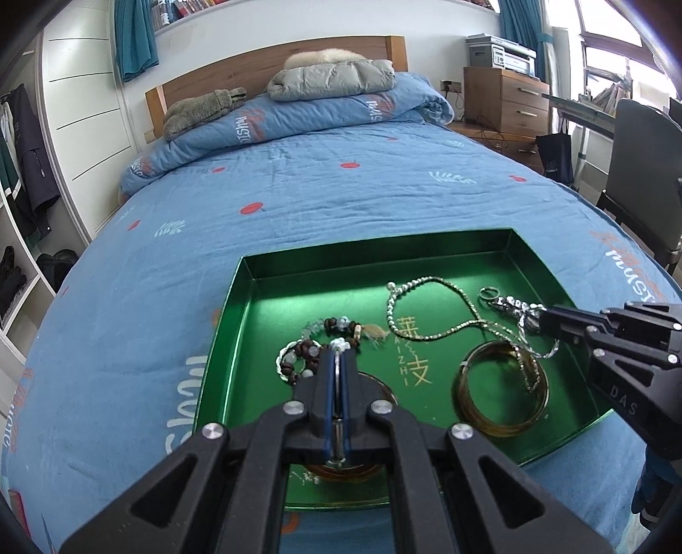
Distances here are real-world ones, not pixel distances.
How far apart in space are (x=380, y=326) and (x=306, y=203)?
0.905ft

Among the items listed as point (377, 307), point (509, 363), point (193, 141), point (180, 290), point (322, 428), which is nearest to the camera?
point (322, 428)

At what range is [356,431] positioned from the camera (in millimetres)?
68

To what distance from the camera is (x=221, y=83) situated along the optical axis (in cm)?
103.5

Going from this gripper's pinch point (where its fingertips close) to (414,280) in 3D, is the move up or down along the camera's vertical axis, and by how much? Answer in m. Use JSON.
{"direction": "up", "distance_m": 0.041}

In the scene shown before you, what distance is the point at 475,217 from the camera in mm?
338

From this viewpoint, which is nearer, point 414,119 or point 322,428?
point 322,428

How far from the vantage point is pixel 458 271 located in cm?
24.7

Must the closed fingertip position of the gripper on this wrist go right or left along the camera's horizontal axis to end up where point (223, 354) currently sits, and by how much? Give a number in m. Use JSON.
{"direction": "left", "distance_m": 0.089}

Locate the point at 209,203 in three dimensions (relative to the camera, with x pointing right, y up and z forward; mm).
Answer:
(-273, 179, 488)

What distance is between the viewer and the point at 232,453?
5.8cm

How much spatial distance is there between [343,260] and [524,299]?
190mm

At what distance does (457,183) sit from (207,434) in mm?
524

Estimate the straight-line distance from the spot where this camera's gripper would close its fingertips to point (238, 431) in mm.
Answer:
71

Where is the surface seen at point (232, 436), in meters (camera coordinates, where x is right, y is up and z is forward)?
(-0.031, -0.045, 0.064)

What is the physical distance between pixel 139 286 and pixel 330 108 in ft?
3.159

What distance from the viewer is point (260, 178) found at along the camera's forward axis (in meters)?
0.557

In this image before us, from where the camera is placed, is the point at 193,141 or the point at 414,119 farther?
the point at 414,119

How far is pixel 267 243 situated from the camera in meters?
0.332

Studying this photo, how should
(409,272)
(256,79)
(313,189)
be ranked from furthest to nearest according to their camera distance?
(256,79), (313,189), (409,272)

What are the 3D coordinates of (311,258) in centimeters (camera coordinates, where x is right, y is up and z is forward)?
(-2.6, 2.8, 26.0)

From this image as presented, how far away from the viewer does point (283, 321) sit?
9.01 inches

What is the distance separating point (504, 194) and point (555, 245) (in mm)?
170

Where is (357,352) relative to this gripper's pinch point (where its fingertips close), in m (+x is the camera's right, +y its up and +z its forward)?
(0.015, -0.015, 0.065)

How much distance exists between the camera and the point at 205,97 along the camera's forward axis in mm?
811

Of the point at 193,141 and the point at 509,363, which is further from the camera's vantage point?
the point at 193,141

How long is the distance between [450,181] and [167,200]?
0.710 metres
